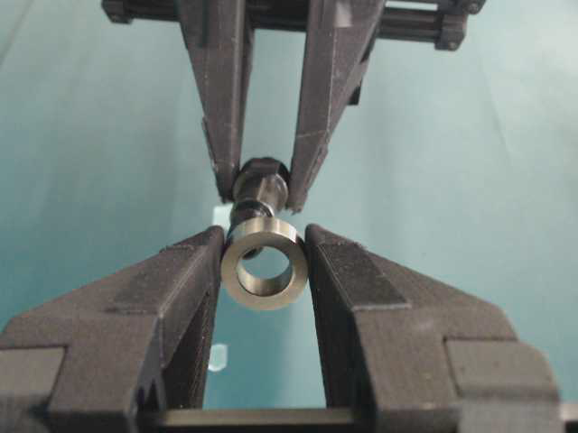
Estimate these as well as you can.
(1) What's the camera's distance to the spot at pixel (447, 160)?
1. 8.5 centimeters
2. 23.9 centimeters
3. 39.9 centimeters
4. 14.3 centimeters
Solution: 3.
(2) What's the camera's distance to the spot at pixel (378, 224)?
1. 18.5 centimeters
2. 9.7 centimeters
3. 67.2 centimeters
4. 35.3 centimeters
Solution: 4.
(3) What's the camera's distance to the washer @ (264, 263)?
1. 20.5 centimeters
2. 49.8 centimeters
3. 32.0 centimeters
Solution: 3.
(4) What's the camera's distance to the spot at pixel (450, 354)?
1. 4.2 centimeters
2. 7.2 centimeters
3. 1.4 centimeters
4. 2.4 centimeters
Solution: 2.
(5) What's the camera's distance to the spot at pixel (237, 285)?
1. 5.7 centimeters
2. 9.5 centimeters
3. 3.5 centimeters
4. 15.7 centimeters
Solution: 4.
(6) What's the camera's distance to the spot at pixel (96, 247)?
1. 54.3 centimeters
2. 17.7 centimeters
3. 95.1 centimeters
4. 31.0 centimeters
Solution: 4.
